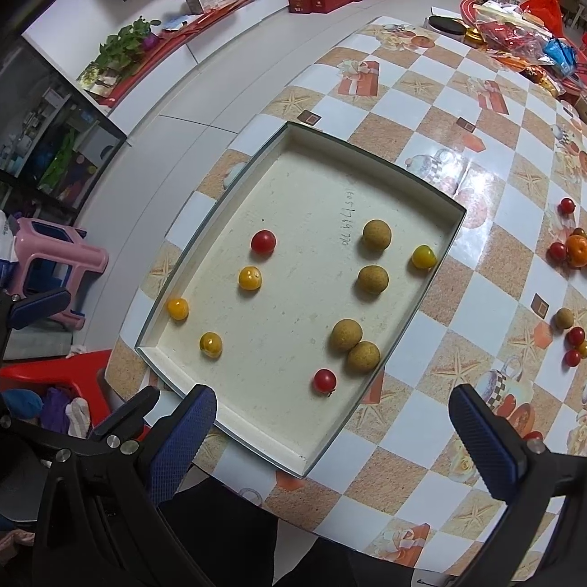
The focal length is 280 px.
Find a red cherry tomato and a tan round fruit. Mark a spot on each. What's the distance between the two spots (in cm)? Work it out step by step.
Red cherry tomato: at (264, 241), depth ≈ 24.9 cm
Tan round fruit: at (347, 333), depth ≈ 23.2 cm
Gap across the image ≈ 11.2 cm
Depth gap = 24.9 − 23.2 = 1.7 cm
Total distance = √(gap across the image² + depth gap²) = √(11.2² + 1.7²) = 11.3 cm
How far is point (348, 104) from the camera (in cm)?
28.8
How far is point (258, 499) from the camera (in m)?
0.240
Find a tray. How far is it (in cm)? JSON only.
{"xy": [312, 188], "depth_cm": 27.2}
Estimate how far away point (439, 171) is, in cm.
27.2
